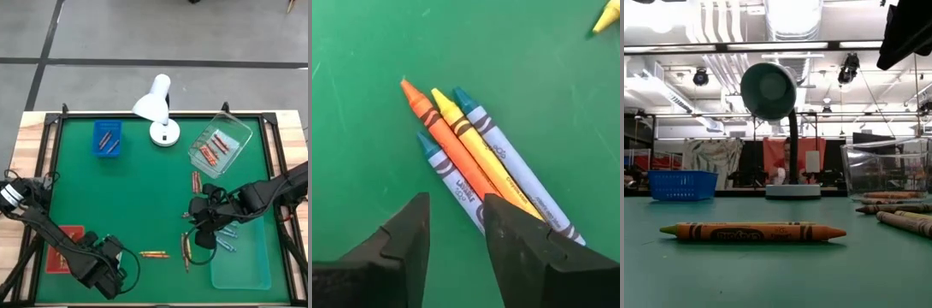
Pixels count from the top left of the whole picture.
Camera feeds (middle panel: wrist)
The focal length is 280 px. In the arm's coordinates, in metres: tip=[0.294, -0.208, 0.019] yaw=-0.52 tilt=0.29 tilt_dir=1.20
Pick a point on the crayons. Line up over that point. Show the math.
Crayons: at (486, 163)
Where the gripper would land: (456, 196)
Gap right in the picture ≈ 0.013 m
Gap up in the picture ≈ 0.016 m
Picture right, in the arm's axes = (cos(yaw), sin(yaw)) = (cos(-0.52), sin(-0.52)) = (0.868, -0.497)
Picture up, in the arm's axes = (-sin(yaw), cos(yaw)) = (0.497, 0.868)
Move = gap right × picture right + gap up × picture up = 0.013 × (0.868, -0.497) + 0.016 × (0.497, 0.868) = (0.019, 0.007) m
Target = tip + move = (0.294, -0.208) + (0.019, 0.007) = (0.313, -0.201) m
Distance to move = √(0.019² + 0.007²) = 0.02025 m
Lined up already (within 0.02 m)? 0.02025 ≥ 0.02, so no
